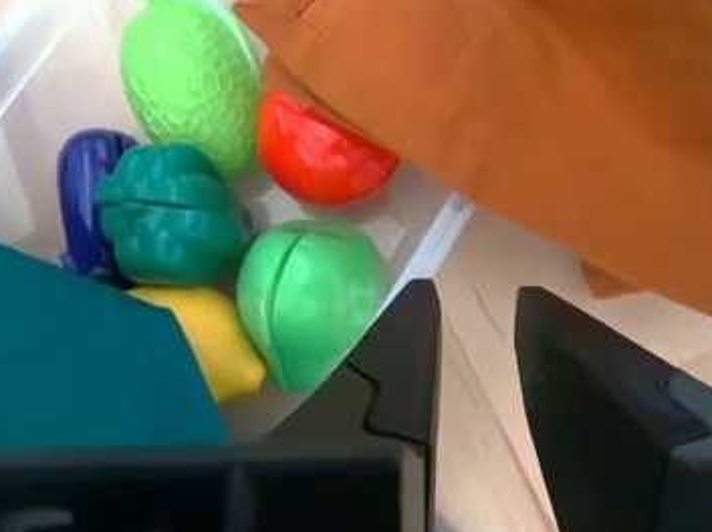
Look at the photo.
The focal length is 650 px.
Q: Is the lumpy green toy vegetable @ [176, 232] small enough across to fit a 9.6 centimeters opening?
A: Yes
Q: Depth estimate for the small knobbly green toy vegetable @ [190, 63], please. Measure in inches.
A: 9.3 inches
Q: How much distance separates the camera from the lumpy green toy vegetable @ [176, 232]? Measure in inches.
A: 8.5 inches
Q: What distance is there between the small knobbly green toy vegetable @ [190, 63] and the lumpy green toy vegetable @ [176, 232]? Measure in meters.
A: 0.065 meters
